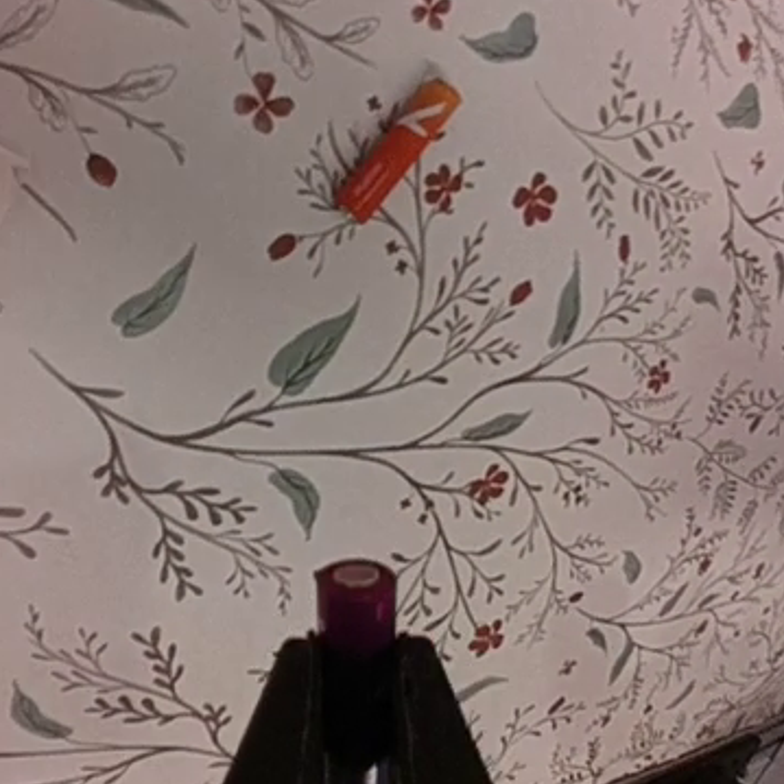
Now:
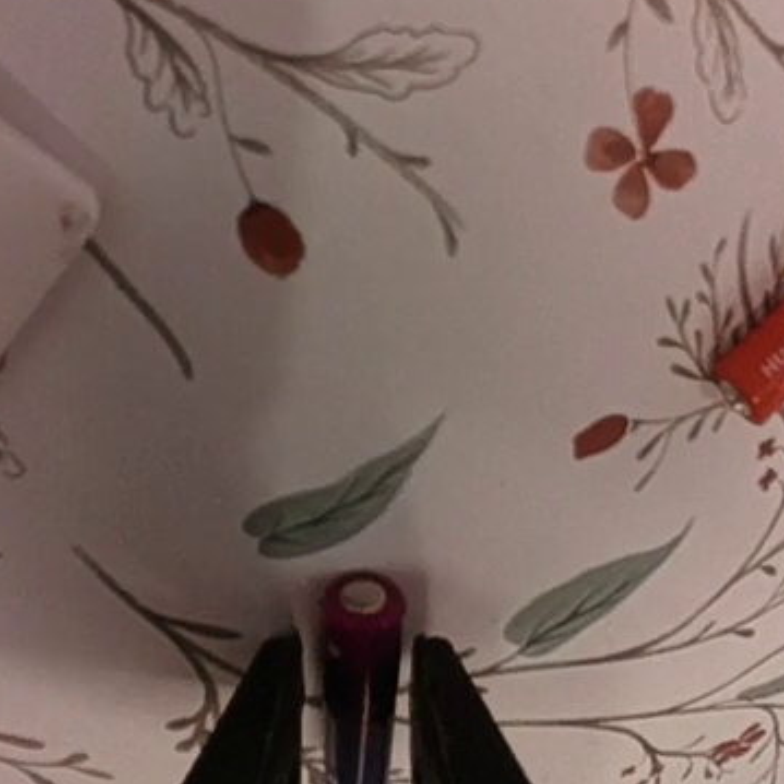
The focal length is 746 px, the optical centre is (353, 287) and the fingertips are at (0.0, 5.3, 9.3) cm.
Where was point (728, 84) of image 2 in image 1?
[301, 61]
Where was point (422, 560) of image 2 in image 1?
[208, 330]
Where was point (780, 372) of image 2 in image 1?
[363, 192]
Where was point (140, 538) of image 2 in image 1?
[62, 337]
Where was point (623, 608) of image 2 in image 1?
[336, 358]
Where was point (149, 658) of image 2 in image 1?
[77, 420]
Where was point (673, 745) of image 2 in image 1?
[431, 479]
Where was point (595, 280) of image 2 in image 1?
[254, 165]
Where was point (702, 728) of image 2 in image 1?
[447, 464]
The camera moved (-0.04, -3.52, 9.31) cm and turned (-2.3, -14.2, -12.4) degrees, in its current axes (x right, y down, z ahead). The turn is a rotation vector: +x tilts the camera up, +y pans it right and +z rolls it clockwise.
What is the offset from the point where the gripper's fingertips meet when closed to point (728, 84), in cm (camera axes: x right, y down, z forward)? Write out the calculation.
Same point in image 1: (301, 61)
Lens distortion: too large to triangulate
Estimated depth: about 7.7 cm
Right of the camera: about 4.4 cm
Down from the camera: about -2.4 cm
Offset = (right, down, depth) - fingertips = (4.4, -2.4, 7.7) - (0.0, 5.3, 9.3) = (4.4, -7.7, -1.6) cm
Between the fingers? no
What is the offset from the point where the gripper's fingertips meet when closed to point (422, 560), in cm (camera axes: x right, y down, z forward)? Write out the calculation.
Same point in image 1: (208, 330)
Lens distortion: small
Corrected for the turn = (208, 330) rotated by (2.3, 14.2, 12.4) degrees = (391, 288)
Parallax in y = 288 - 560 = -272 px
Pixels from centre = 288 - 287 = 1 px
Depth = (focal length * move down - pixels from centre * move ahead) / parallax = (746 * (-3.52) - 1 * 9.31) / (-272) = (-2625.92 - 9.31) / (-272) = -2635.23 / (-272) = 9.7 cm
Right of the camera = (x - centre x) * depth / focal length = (422 - 353) * 9.7 / 746 = 0.9 cm
Down from the camera = (y - centre y) * depth / focal length = (560 - 287) * 9.7 / 746 = 3.5 cm
Offset = (right, down, depth) - fingertips = (0.9, 3.5, 9.7) - (0.0, 5.3, 9.3) = (0.9, -1.8, 0.4) cm
Between the fingers? maybe
